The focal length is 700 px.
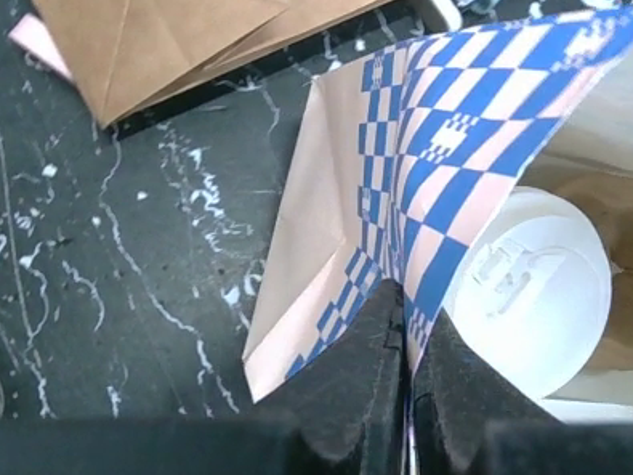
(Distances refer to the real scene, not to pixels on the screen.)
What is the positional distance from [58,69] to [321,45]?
14.4 centimetres

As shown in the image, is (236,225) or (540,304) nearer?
(540,304)

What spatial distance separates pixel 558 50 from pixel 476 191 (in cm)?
2.8

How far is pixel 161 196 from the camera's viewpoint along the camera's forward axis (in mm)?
398

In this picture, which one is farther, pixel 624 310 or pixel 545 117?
pixel 624 310

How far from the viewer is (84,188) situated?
395 mm

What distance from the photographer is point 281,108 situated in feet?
1.349

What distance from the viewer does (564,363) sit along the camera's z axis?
10.78 inches

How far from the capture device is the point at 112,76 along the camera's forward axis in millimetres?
363

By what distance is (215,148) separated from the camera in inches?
15.93

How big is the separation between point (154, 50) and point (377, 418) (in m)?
0.311

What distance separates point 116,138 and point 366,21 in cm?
16.2

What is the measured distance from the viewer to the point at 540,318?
0.270 metres

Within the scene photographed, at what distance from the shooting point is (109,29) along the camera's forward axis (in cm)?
36.3

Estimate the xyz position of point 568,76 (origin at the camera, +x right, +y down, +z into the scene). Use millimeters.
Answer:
(40, -26, 106)

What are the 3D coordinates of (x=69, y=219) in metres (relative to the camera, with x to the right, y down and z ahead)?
(-0.130, -0.010, 0.392)

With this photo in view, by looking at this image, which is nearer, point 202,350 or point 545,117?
point 545,117
